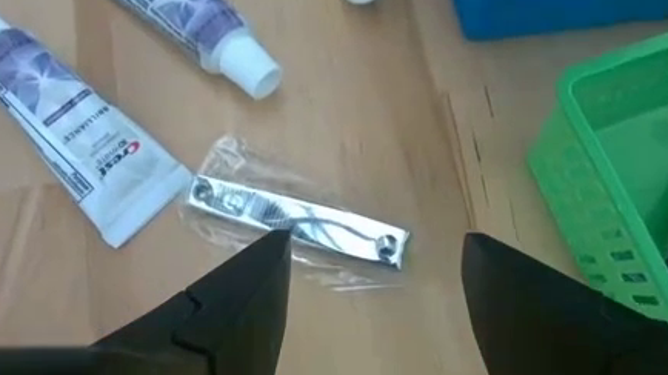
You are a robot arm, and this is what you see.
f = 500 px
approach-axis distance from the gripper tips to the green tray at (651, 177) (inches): 3.5
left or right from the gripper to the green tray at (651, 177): right
